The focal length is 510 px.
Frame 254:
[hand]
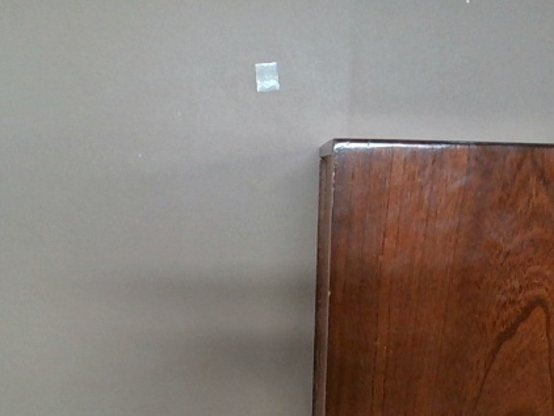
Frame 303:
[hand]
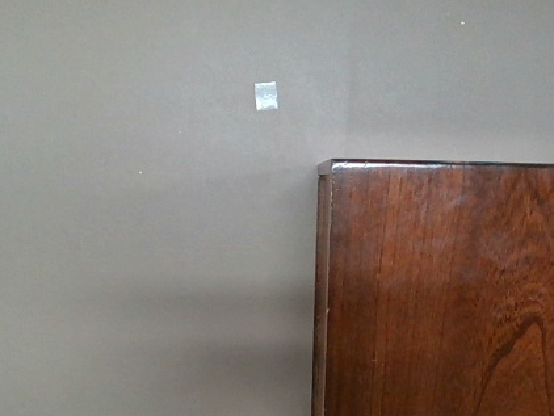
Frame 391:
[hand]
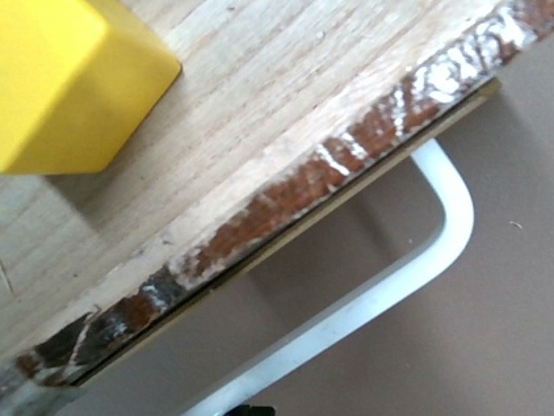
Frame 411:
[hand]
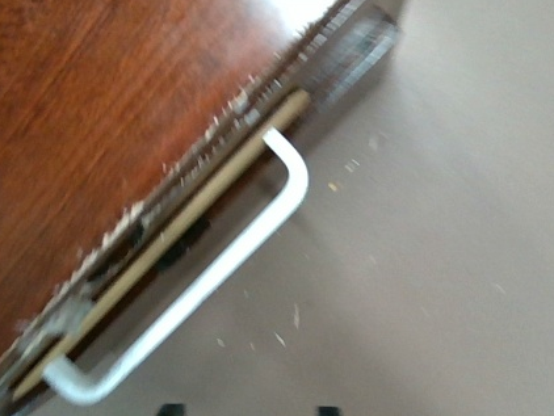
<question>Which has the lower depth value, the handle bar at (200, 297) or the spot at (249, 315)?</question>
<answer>handle bar at (200, 297)</answer>
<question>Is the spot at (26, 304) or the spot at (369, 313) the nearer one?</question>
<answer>spot at (26, 304)</answer>
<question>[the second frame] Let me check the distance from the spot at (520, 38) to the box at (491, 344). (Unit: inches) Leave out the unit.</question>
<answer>14.2</answer>
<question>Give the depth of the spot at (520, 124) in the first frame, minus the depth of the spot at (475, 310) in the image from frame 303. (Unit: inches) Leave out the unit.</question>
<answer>7.4</answer>
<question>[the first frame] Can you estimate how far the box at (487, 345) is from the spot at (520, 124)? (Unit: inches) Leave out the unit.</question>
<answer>11.6</answer>
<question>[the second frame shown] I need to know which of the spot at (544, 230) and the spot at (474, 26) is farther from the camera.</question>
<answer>spot at (474, 26)</answer>
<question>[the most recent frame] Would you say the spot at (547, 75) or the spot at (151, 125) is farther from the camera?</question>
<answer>spot at (547, 75)</answer>
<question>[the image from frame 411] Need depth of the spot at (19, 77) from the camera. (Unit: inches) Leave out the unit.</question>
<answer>7.3</answer>
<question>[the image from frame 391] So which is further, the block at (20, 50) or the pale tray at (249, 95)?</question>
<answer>pale tray</answer>
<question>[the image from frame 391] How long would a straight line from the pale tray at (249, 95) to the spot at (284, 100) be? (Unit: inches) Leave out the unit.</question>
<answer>0.5</answer>
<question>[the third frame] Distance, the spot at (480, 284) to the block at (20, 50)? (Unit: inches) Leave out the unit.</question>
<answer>9.4</answer>
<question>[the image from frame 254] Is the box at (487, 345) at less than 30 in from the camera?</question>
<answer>Yep</answer>
